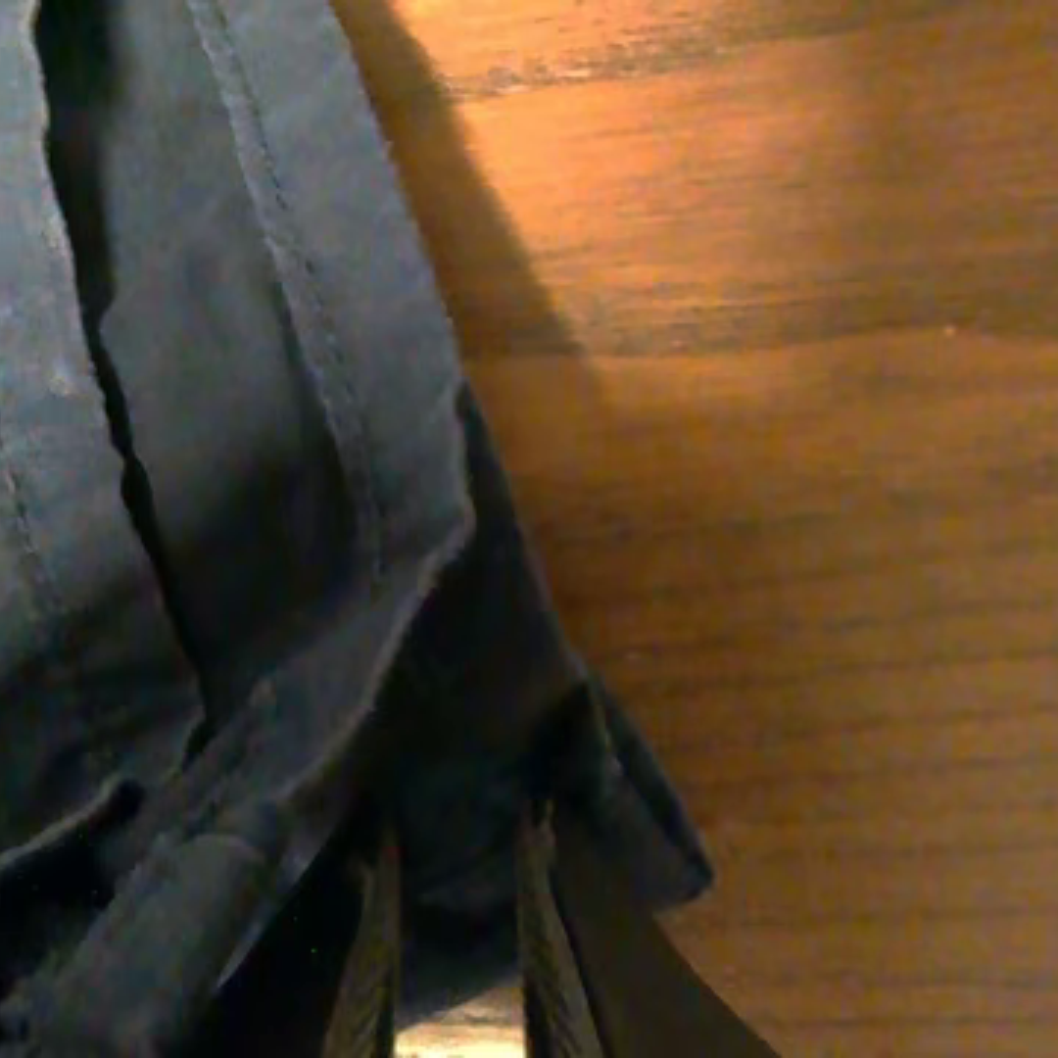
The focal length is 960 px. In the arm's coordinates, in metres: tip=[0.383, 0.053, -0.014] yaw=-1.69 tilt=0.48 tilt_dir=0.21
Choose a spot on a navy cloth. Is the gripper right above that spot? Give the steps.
Navy cloth: pixel (24, 524)
Going straight down, the gripper lands at: (453, 875)
Offset right in the picture ≈ -0.051 m
Offset up in the picture ≈ 0.035 m
Picture right, in the arm's axes = (cos(yaw), sin(yaw)) = (cos(-1.69), sin(-1.69)) = (-0.119, -0.993)
Picture up, in the arm's axes = (-sin(yaw), cos(yaw)) = (0.993, -0.119)
Move = offset right × picture right + offset up × picture up = -0.051 × (-0.119, -0.993) + 0.035 × (0.993, -0.119) = (0.041, 0.046) m
Goal = tip + move = (0.383, 0.053) + (0.041, 0.046) = (0.424, 0.099) m
Distance to move = √(0.041² + 0.046²) = 0.062 m
Lined up (within 0.02 m)? 0.062 ≥ 0.02, so no
